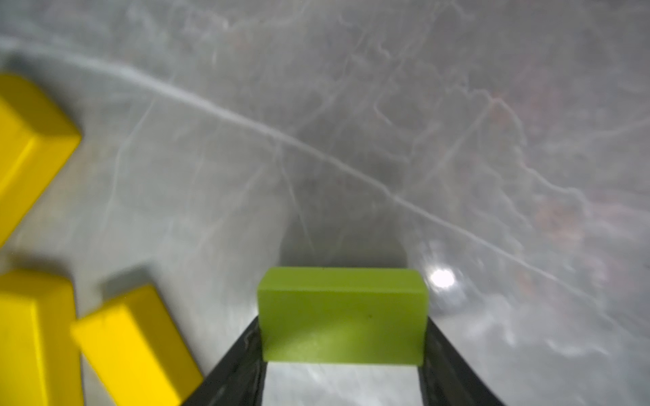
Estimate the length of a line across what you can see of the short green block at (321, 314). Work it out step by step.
Actual size ≈ 5.8 cm
Edge pixels: (259, 313), (426, 317)
Size in pixels = √((426 - 259)² + (317 - 313)²) = 167 px
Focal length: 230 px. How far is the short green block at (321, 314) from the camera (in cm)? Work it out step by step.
Distance = focal length × actual size / size in pixels = 230 × 5.8 / 167 = 8.0 cm
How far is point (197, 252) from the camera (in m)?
0.10
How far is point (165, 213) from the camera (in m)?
0.10
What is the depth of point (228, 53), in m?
0.09
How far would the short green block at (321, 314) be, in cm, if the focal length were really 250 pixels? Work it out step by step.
Distance = focal length × actual size / size in pixels = 250 × 5.8 / 167 = 8.7 cm
